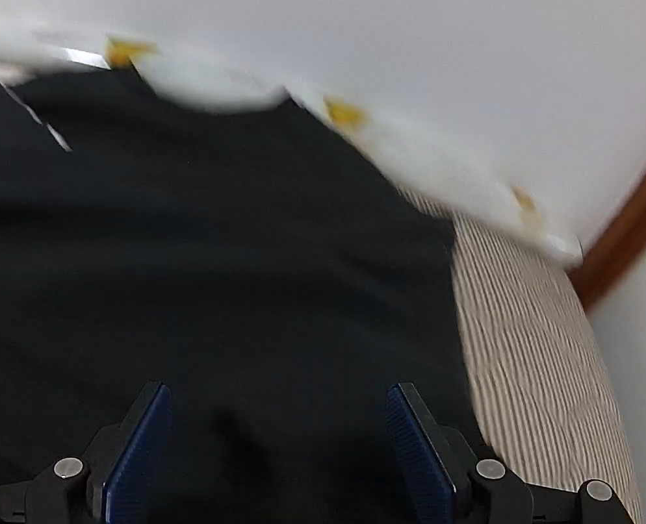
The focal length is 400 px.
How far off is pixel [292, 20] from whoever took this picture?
347 mm
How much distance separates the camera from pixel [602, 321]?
486 mm
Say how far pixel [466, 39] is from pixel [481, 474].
402 mm
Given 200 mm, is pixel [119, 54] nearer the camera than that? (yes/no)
no
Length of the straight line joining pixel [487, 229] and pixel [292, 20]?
310 mm
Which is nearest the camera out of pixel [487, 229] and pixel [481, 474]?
pixel [481, 474]
